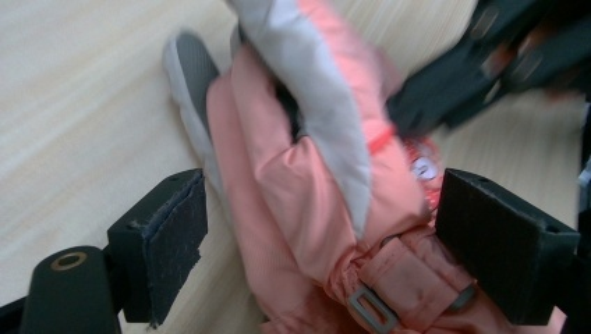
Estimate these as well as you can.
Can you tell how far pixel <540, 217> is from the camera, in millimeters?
Approximately 61 mm
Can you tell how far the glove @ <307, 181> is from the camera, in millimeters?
Approximately 89 mm
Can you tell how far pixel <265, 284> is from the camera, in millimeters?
Approximately 102 mm
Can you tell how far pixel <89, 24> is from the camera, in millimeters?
Approximately 171 mm
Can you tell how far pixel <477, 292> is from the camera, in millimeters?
Approximately 74 mm
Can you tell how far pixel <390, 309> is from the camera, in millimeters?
Approximately 80 mm
